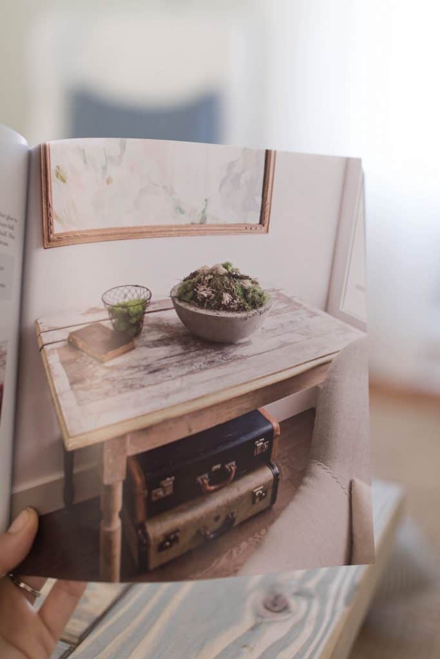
In camera coordinates, the surface at (87,471) has a depth of 0.332 m.
The straight-line distance between the surface at (87,471) and the book page at (183,366) is 0.077 m.
The z-distance from the camera to the book page at (183,366) is 0.339 m.
The scene depth at the surface at (69,302) is 0.337 m.
By my estimate, the surface at (161,430) is 0.331 m from the camera.
The surface at (364,62) lies at roughly 0.474 m from the camera.
